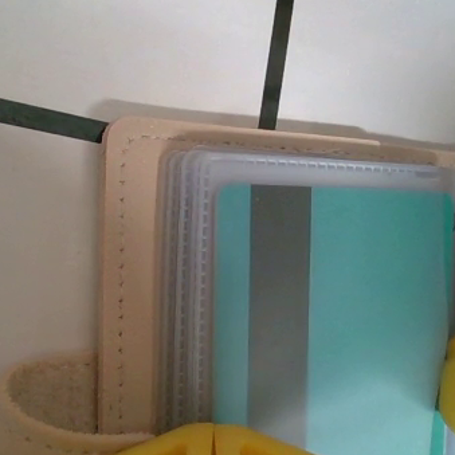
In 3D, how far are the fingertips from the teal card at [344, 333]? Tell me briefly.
The teal card at [344, 333] lies roughly 3.4 cm from the fingertips.
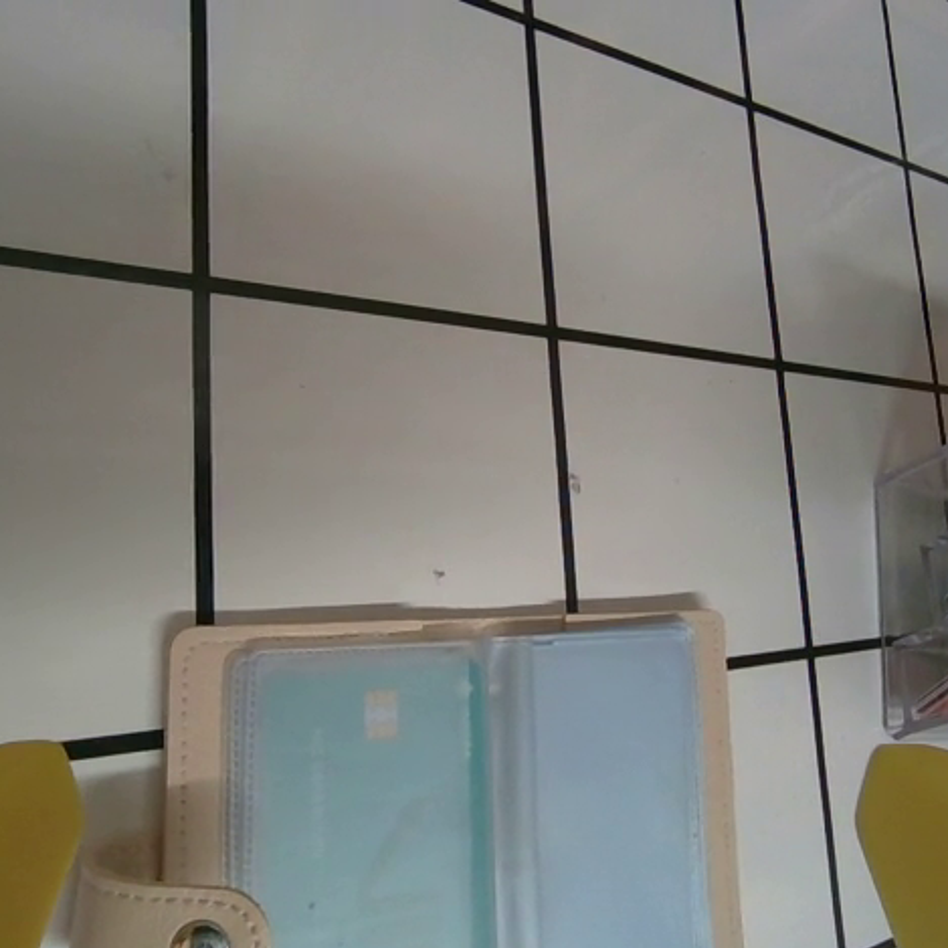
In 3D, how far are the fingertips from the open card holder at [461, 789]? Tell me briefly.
The open card holder at [461, 789] lies roughly 10.2 cm from the fingertips.
